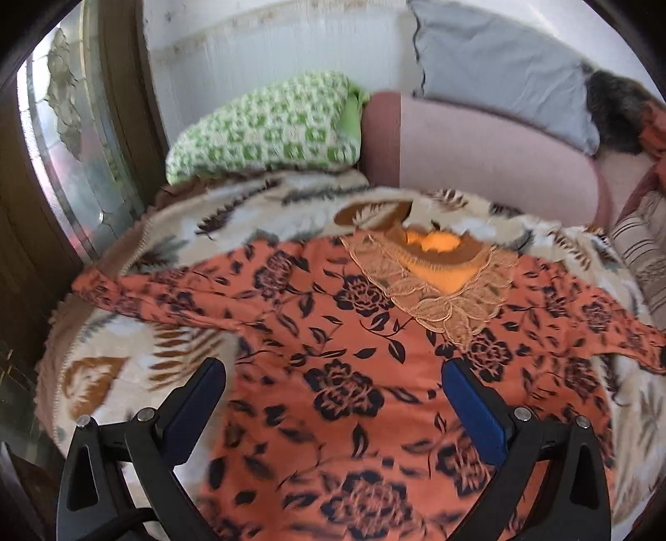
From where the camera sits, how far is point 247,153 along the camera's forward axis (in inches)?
19.39

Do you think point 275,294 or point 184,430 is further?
point 275,294

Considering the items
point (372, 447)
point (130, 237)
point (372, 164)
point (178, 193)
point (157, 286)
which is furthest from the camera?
point (372, 164)

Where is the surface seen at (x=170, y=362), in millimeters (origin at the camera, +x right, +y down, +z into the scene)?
(-194, 91, 252)

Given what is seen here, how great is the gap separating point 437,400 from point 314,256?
0.247 meters

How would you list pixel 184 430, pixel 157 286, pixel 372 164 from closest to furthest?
1. pixel 184 430
2. pixel 157 286
3. pixel 372 164

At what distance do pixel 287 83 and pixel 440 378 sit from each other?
745 mm

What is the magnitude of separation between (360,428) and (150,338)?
0.939 feet

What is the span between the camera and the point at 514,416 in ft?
0.196

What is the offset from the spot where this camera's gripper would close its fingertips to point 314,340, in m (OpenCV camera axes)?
(-0.018, 0.025, 0.145)

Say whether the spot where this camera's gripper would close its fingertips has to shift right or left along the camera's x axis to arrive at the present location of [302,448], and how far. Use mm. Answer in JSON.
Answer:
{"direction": "left", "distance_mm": 25}

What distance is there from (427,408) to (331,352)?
0.377 ft

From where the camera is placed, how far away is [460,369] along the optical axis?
92 millimetres

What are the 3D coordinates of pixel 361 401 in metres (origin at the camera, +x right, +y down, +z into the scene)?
(0.027, 0.107, 0.220)

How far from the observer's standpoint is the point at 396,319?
0.951 feet

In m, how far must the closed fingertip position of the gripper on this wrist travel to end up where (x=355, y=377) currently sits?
0.123

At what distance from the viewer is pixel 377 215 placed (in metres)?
0.453

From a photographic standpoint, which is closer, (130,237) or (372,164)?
(130,237)

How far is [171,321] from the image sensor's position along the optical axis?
283 millimetres

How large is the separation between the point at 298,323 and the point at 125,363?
0.248 metres

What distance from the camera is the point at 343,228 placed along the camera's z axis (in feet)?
1.402

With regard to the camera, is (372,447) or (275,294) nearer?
(372,447)

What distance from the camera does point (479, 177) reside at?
49.2 centimetres

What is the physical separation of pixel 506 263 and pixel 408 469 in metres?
0.330

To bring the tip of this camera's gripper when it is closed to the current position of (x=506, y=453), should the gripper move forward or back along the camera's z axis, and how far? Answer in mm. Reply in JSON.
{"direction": "back", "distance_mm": 80}

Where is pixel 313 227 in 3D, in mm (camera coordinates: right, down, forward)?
(-32, -100, 428)

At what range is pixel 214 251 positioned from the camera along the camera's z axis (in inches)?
15.60
